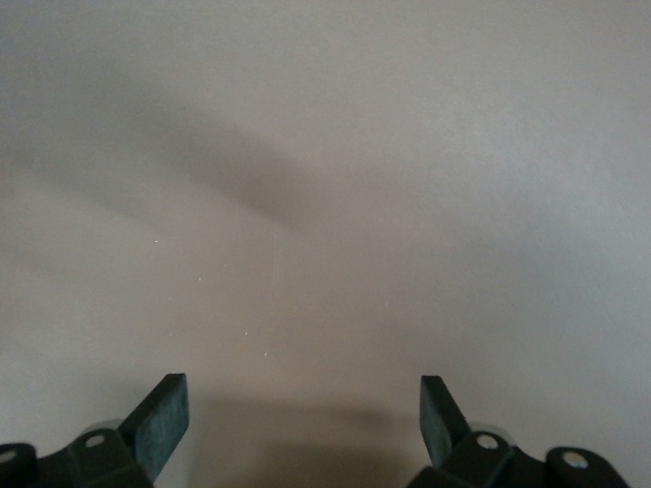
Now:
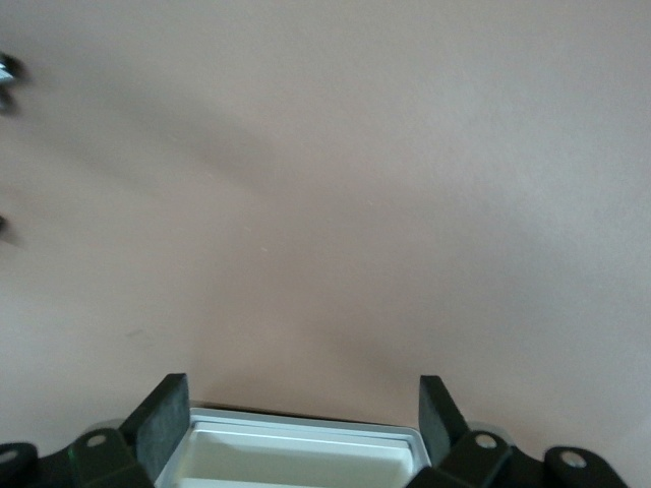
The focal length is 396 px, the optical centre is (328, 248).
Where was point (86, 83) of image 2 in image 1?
[63, 191]
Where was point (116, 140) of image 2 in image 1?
[100, 248]
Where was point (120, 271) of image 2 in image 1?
[112, 379]
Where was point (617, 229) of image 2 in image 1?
out of view
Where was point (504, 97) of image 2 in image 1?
[541, 189]
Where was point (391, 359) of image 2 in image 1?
[413, 456]
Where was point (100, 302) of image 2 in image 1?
[91, 409]
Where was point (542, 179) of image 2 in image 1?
[585, 272]
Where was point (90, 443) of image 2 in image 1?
on the gripper
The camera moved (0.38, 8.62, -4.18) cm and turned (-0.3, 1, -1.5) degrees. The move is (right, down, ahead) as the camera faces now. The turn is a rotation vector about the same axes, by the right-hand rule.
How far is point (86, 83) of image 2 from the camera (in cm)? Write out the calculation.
Same point in image 1: (63, 191)
Lens distortion: small
Corrected for the turn = (63, 191) rotated by (0.3, -1, 1.5) degrees = (54, 181)
Parallax in y = 181 - 83 = 98 px
Pixels from centre = 181 - 248 = -67 px
Depth = (focal length * move down - pixels from centre * move ahead) / parallax = (396 * 8.62 - (-67) * (-4.18)) / 98 = (3413.52 - 280.06) / 98 = 3133.46 / 98 = 32.0 cm
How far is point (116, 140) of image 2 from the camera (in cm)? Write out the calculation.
Same point in image 1: (100, 248)
Lens distortion: small
Corrected for the turn = (100, 248) rotated by (0.3, -1, 1.5) degrees = (91, 240)
Parallax in y = 240 - 140 = 100 px
Pixels from centre = 240 - 248 = -8 px
Depth = (focal length * move down - pixels from centre * move ahead) / parallax = (396 * 8.62 - (-8) * (-4.18)) / 100 = (3413.52 - 33.44) / 100 = 3380.08 / 100 = 33.8 cm
